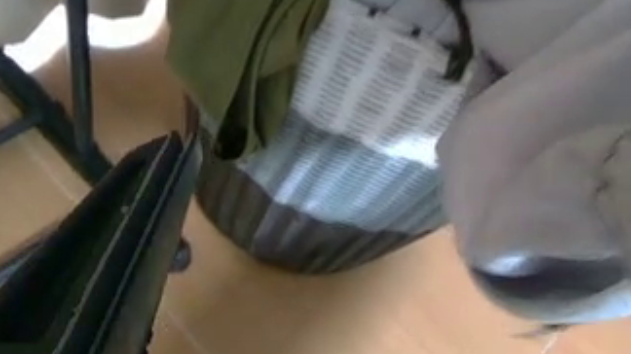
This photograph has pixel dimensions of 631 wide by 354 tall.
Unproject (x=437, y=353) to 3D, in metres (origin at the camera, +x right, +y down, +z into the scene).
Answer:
(0.172, 0.248, 0.886)

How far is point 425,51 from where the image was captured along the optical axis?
556 mm

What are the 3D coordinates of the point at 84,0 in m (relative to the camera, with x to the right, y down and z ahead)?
(-0.230, -0.178, 0.667)

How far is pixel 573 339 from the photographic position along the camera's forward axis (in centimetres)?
96.0

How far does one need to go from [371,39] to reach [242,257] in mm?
433

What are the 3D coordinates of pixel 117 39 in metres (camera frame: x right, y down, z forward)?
(-0.304, -0.214, 1.027)

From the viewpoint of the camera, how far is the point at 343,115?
633 millimetres

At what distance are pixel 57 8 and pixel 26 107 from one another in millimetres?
159

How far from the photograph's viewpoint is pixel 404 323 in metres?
0.898

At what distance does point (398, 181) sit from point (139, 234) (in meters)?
0.514

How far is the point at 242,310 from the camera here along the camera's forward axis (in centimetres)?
85.5

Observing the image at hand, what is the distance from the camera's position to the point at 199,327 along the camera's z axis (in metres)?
0.831

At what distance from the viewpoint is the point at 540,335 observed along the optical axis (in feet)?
3.123

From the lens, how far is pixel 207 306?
0.847m

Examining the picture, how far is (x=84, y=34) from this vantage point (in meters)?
0.700

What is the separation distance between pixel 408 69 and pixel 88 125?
0.449 metres
